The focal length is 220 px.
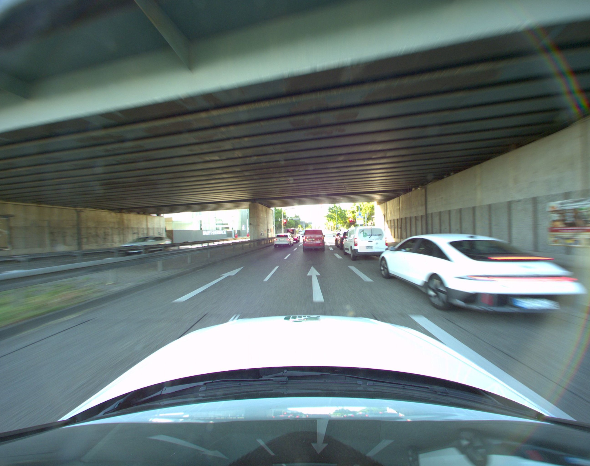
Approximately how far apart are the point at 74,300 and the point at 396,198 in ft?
78.3

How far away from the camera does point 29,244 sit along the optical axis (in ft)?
66.4

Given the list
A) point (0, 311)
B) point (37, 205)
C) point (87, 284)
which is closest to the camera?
point (0, 311)

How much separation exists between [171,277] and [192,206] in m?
24.2

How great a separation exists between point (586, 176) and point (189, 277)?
13084mm

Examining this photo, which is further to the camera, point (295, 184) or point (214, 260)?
point (295, 184)

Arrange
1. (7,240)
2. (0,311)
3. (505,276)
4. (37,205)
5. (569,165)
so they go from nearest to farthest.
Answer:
(505,276), (0,311), (569,165), (7,240), (37,205)

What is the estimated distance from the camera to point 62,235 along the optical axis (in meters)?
22.9

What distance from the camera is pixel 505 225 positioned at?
9570 mm

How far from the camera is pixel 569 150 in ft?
23.2

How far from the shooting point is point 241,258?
13560 millimetres

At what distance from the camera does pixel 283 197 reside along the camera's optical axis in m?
25.1

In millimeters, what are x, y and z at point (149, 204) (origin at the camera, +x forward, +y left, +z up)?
(25825, 17491, 3082)

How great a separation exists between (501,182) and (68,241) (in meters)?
36.2

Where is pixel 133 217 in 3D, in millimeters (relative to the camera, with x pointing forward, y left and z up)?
(31650, 23811, 1995)

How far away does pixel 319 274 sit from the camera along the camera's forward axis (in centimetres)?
810

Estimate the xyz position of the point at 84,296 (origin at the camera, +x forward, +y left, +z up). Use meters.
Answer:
(5.00, 4.86, -1.45)

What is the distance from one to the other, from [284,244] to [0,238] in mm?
23699

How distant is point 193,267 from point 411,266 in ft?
26.7

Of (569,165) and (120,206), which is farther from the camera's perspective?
(120,206)

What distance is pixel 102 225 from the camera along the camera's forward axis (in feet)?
88.8

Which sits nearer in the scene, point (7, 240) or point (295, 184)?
point (295, 184)

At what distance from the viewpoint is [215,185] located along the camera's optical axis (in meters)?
16.4
